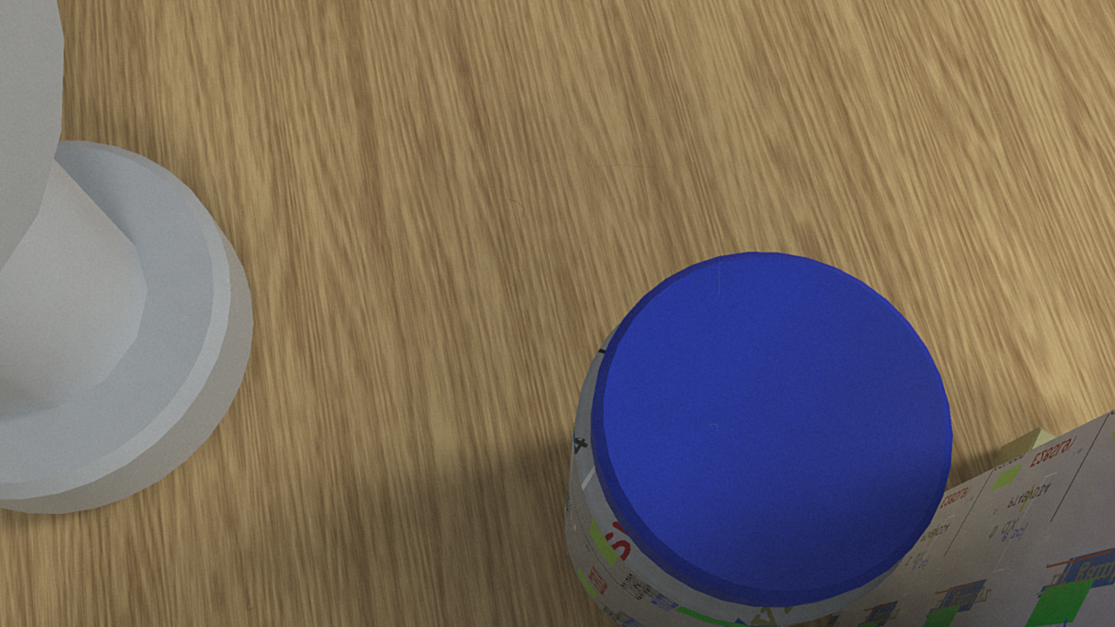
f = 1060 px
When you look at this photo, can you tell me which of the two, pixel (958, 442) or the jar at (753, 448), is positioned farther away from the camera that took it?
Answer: Pixel (958, 442)
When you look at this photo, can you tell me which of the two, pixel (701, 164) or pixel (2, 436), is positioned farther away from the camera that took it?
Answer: Pixel (701, 164)
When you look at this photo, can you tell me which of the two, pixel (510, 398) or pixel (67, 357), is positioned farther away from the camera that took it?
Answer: Pixel (510, 398)
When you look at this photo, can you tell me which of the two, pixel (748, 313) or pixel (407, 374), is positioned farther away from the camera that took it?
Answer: Pixel (407, 374)
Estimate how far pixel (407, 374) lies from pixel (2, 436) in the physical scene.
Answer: About 12.1 cm
